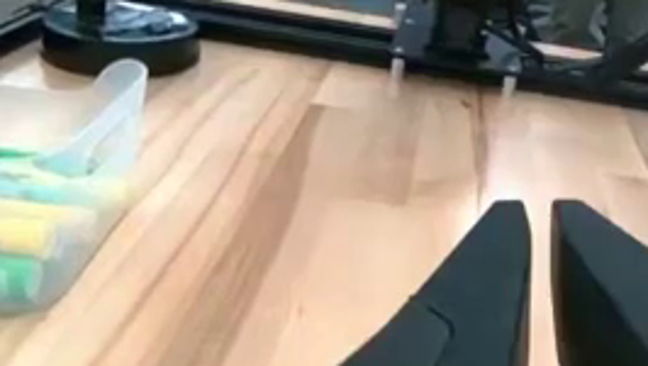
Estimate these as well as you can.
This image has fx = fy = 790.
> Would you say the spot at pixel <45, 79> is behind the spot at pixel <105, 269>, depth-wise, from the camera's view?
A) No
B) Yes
B
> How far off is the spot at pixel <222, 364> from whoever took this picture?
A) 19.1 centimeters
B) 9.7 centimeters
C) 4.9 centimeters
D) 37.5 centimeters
D
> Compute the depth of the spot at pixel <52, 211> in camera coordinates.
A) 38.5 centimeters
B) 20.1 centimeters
A
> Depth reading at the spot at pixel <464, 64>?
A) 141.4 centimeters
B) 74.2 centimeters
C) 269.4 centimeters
B
